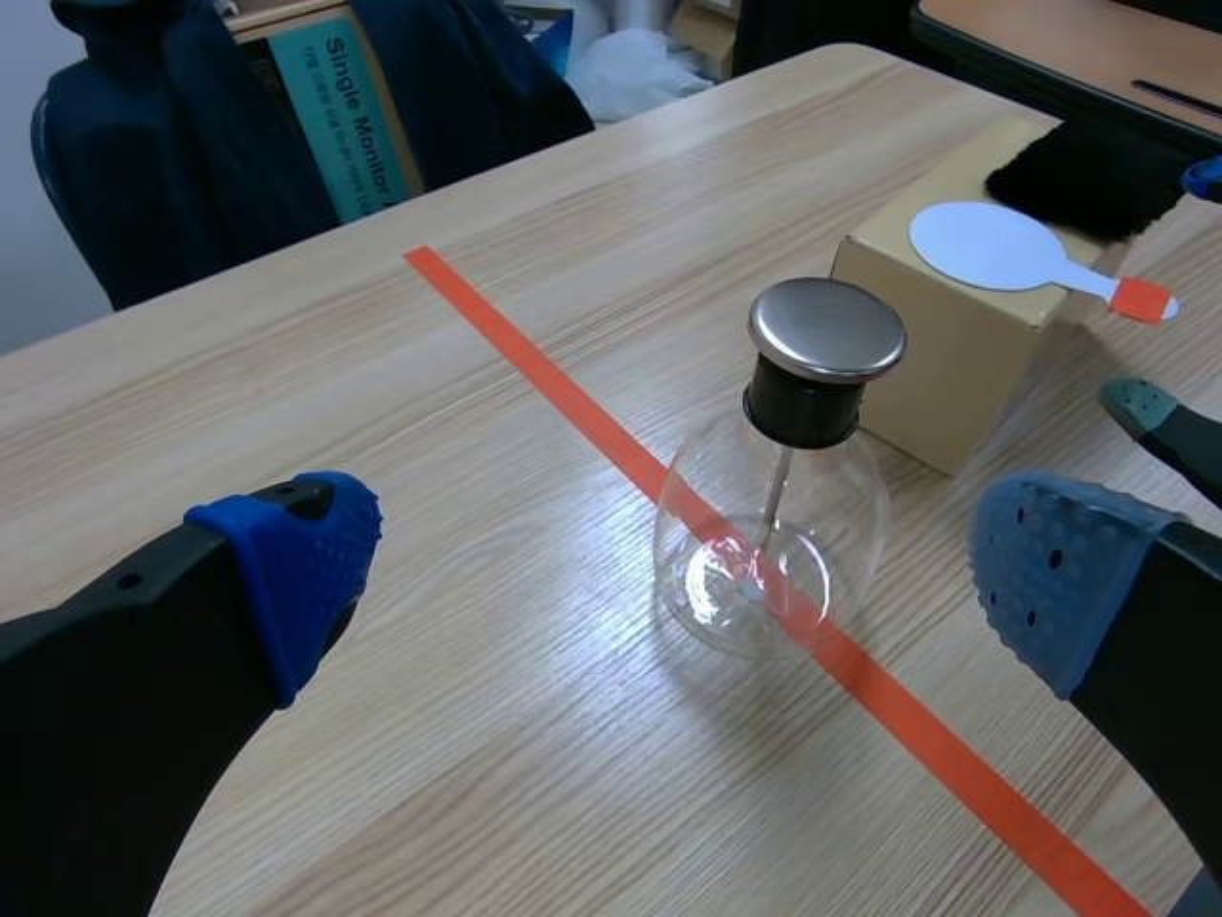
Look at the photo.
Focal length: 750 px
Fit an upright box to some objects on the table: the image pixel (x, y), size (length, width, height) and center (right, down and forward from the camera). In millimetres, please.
1. clear glass bottle: [772, 518], [84, 61, 153], [61, 17, 283] mm

